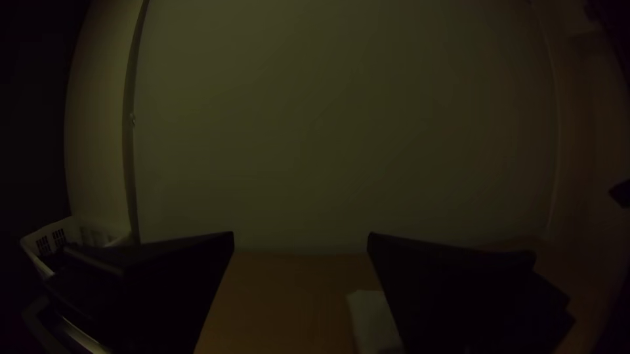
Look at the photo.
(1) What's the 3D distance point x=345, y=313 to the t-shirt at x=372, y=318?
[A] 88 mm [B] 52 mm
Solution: B
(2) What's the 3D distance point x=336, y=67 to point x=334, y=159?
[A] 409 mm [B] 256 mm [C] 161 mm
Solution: B
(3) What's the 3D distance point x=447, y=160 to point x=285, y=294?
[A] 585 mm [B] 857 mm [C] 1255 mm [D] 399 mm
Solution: A
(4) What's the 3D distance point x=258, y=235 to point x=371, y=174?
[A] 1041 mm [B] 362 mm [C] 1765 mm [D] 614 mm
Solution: B
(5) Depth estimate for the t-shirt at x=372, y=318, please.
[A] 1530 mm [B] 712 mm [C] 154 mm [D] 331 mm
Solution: D
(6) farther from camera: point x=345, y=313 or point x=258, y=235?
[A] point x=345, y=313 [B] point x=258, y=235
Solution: B
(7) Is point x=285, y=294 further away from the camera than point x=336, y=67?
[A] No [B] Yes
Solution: A
